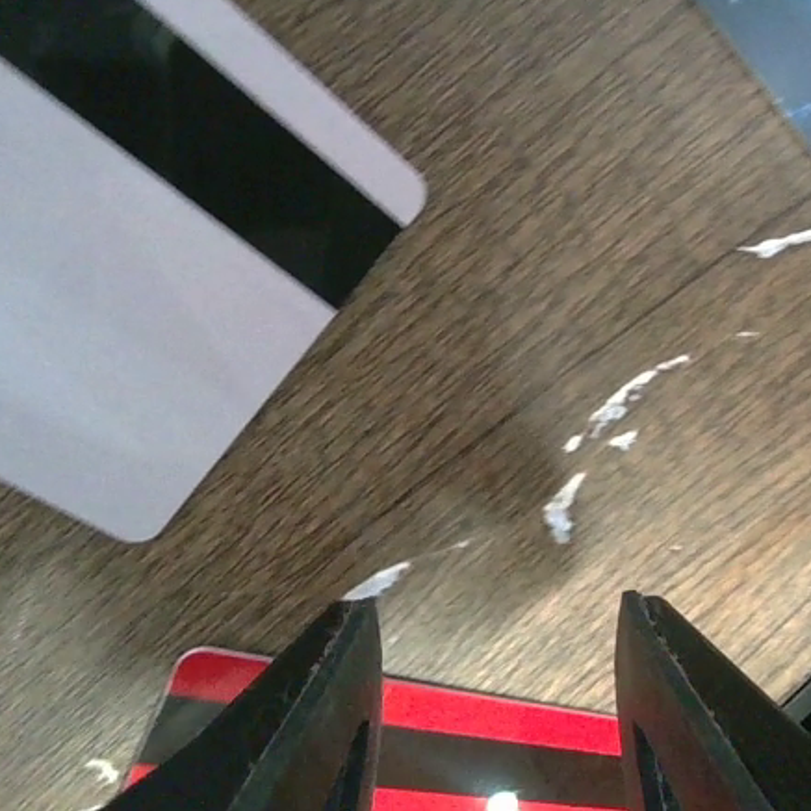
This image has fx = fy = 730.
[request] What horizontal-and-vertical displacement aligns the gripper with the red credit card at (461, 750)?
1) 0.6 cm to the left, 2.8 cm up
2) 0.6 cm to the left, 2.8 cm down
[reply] 2) 0.6 cm to the left, 2.8 cm down
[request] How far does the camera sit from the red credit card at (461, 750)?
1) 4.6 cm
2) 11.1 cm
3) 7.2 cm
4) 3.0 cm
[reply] 2) 11.1 cm
